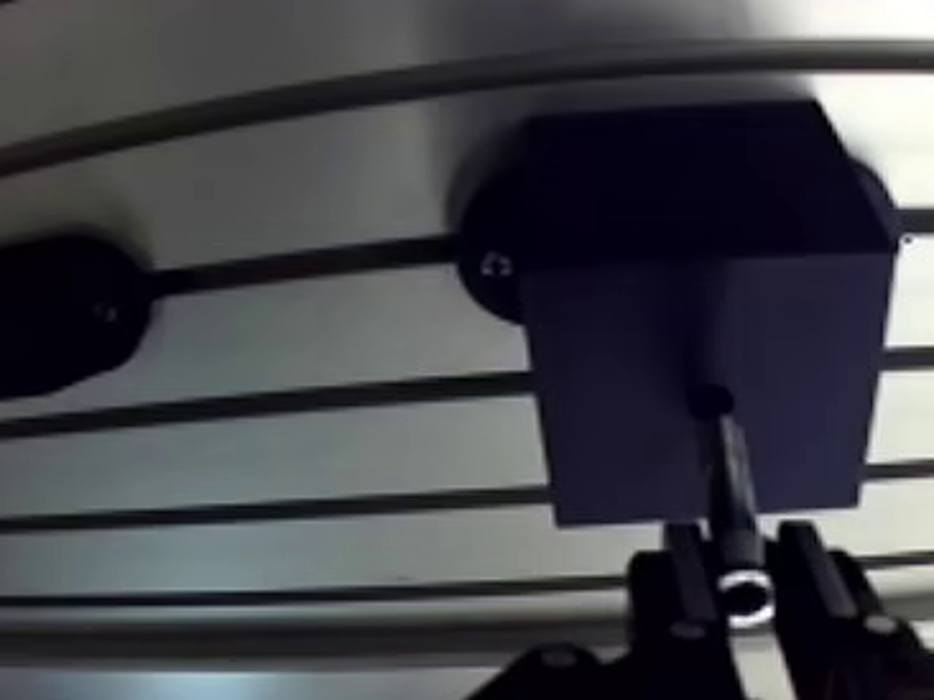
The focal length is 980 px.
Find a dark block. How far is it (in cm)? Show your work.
Location: (705, 228)
Opposite edges: (526, 323), (887, 299)
Span in pixels = √((887 - 526)² + (323 - 299)²) = 362 px
Physical span ≈ 7.3 cm
Distance = focal length · physical span / span in pixels = 980 · 7.3 / 362 = 19.8 cm
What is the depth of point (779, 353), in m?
0.198
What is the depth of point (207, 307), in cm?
27.6
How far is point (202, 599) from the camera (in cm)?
38.0
